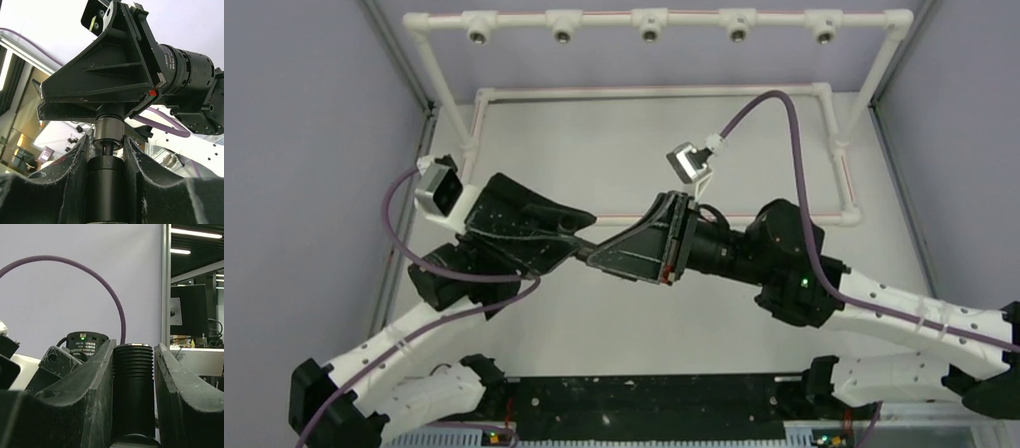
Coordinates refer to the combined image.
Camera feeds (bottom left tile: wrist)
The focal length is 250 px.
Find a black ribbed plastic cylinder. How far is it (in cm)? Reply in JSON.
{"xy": [134, 382], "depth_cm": 12.5}
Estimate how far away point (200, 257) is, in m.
5.055
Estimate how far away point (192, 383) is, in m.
0.085
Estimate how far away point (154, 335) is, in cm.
87.8
